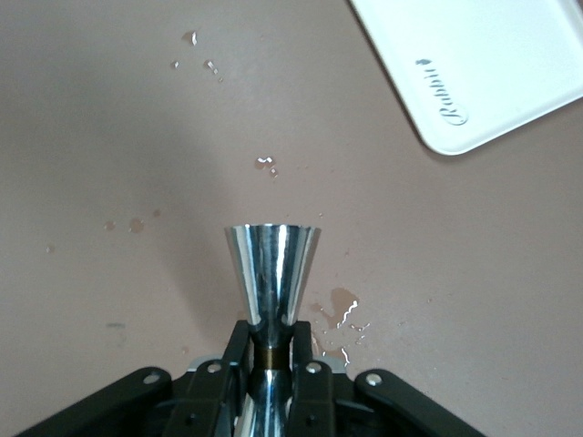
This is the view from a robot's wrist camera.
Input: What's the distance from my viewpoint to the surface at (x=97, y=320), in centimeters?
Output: 37.2 cm
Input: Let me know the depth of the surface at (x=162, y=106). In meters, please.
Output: 0.388 m
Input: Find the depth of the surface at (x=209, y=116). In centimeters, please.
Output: 38.7 cm
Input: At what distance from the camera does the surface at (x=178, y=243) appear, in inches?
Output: 14.9 in
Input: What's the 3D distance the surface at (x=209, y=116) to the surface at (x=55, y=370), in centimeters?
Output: 31.6 cm
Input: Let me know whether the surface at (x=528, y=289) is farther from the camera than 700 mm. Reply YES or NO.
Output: NO
